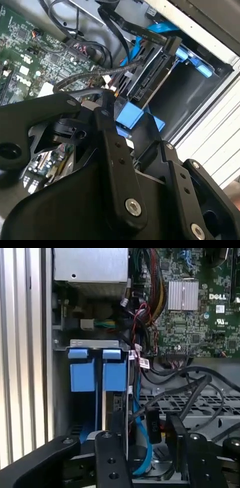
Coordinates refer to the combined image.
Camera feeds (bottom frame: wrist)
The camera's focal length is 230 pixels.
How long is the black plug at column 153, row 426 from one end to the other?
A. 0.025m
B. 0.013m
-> A
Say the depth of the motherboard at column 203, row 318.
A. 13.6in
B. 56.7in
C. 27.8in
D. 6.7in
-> A
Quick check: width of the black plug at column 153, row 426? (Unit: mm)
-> 10mm
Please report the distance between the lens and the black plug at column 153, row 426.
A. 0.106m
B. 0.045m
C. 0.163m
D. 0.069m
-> C
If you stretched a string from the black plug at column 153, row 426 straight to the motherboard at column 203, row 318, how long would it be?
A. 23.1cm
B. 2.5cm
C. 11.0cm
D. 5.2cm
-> A
